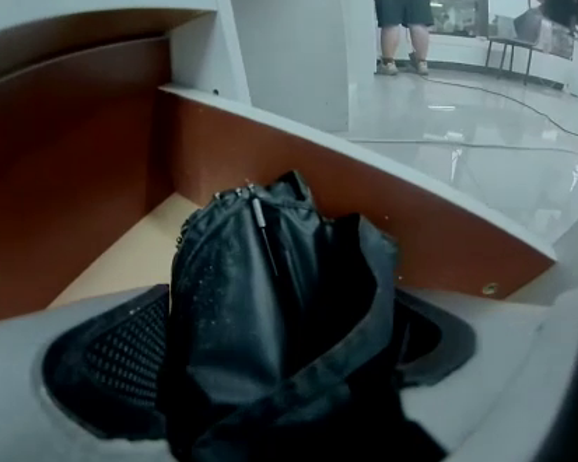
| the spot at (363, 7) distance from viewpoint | 34 inches. |
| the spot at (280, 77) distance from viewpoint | 21 inches. |
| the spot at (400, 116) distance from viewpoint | 27 inches. |
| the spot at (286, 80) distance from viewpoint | 21 inches. |
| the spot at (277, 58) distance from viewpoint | 19 inches. |
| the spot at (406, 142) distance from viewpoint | 21 inches. |
